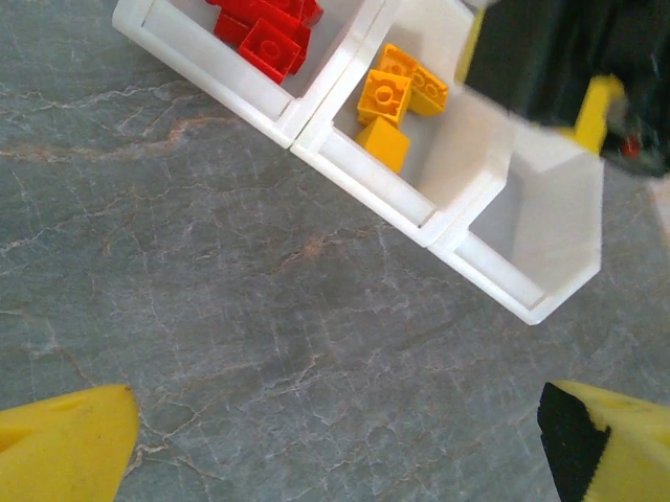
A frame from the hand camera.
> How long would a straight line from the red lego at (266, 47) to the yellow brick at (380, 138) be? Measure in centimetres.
9.8 centimeters
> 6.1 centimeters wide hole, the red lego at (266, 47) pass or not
yes
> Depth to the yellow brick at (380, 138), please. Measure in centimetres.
29.7 centimeters
